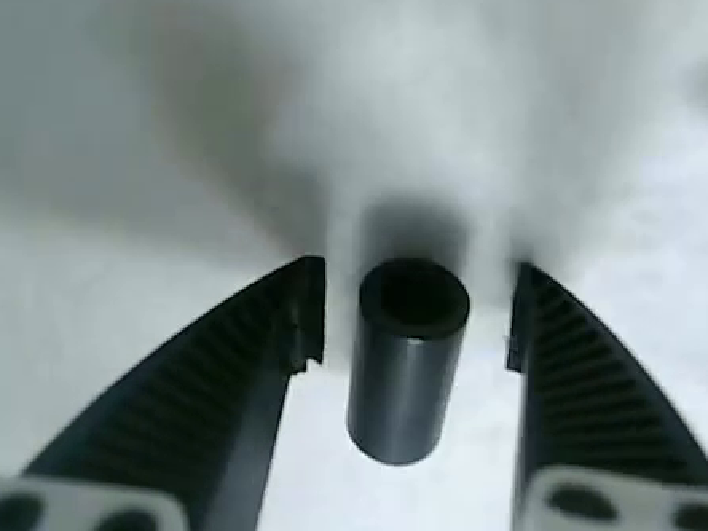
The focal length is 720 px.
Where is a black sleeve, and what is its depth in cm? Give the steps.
Location: (405, 356)
Opposite edges: (352, 356), (457, 367)
Size in pixels = √((457 − 352)² + (367 − 356)²) = 106 px
True size ≈ 1.9 cm
Depth = focal length × true size ÷ size in pixels = 720 × 1.9 ÷ 106 = 12.9 cm
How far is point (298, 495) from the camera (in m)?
0.18
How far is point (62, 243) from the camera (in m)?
0.14
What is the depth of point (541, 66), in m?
0.11
